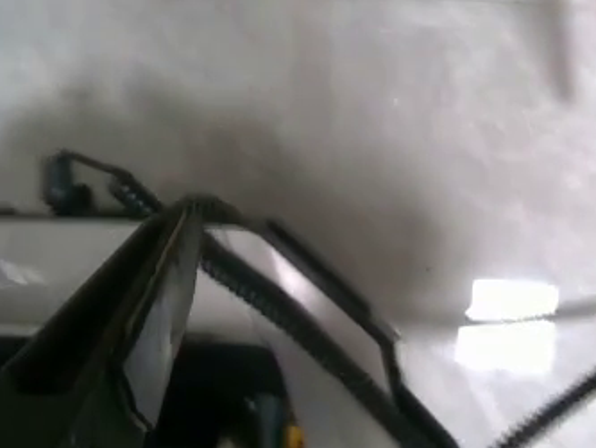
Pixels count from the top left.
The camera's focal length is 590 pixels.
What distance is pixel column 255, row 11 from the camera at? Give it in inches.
Looks like 27.3 in.

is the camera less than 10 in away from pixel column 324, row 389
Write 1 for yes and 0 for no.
0

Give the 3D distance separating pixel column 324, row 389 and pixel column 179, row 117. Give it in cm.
My estimate is 39.0 cm.

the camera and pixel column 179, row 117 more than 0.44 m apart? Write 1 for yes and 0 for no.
1

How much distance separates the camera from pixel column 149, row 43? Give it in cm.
71.5 cm from the camera.

